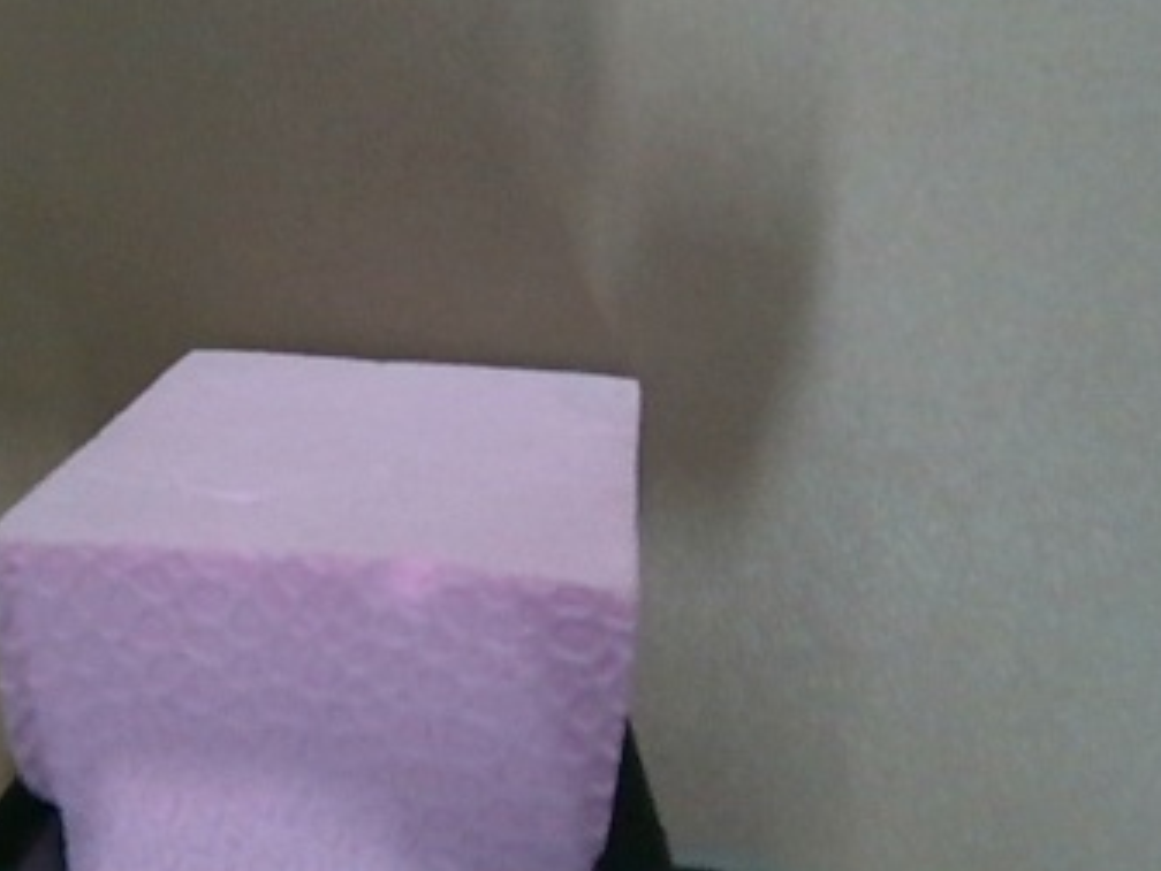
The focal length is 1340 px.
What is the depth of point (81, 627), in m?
0.120
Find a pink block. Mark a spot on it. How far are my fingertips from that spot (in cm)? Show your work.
Where the fingertips would meet: at (345, 821), depth ≈ 16.4 cm
Pink block: at (316, 613), depth ≈ 11.6 cm
Ahead = object depth - fingertip depth = 11.6 - 16.4 = -4.8 cm
Right of the fingertips ≈ 0.1 cm
Down from the fingertips ≈ -3.6 cm
Straight-line distance = sqrt(ahead^2 + right^2 + down^2) = sqrt((-4.8)^2 + 0.1^2 + (-3.6)^2) = 6.0 cm
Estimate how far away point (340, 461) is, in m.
0.139
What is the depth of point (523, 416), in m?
0.157
